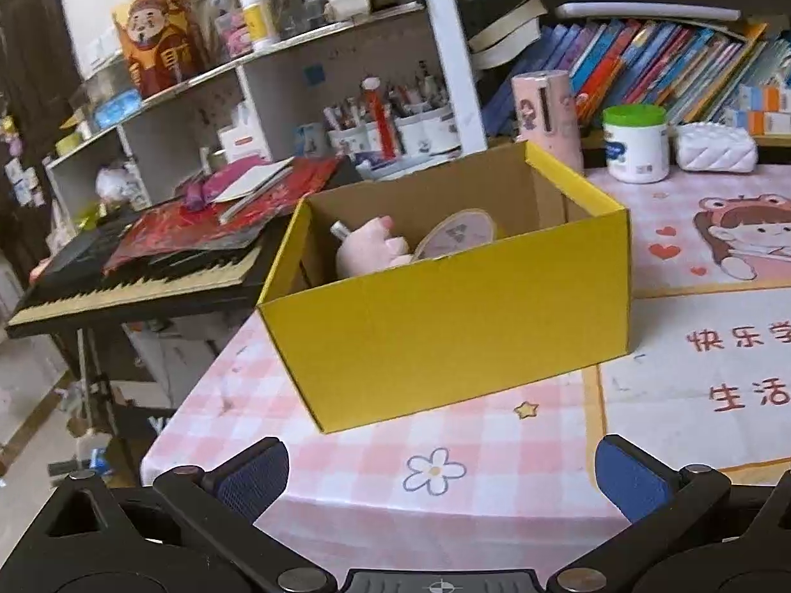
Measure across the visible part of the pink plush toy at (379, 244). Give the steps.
Physical size ≈ 6.4 cm
Opposite edges: (338, 250), (406, 241)
Apparent size = sqrt((406 - 338)^2 + (250 - 241)^2) = 69 px
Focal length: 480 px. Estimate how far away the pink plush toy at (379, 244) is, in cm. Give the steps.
Distance from the camera = focal length * physical size / apparent size = 480 * 6.4 / 69 = 44.5 cm
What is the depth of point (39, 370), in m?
1.80
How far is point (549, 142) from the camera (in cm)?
60.4
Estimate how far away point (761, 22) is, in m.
0.56
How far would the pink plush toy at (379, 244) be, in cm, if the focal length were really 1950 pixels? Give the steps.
Distance from the camera = focal length * physical size / apparent size = 1950 * 6.4 / 69 = 180.9 cm
